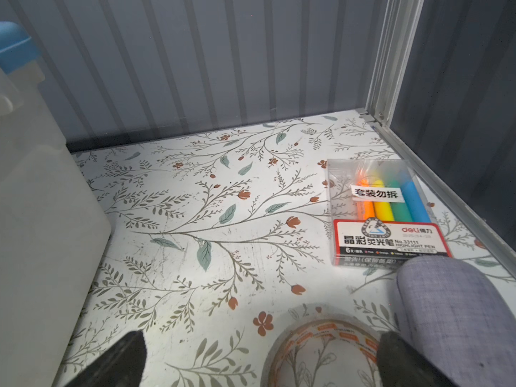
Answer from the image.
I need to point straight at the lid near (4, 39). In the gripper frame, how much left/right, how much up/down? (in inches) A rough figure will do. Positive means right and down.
[-6, -4]
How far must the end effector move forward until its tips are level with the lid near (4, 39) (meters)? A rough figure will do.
0.11
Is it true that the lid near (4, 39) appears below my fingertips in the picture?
no
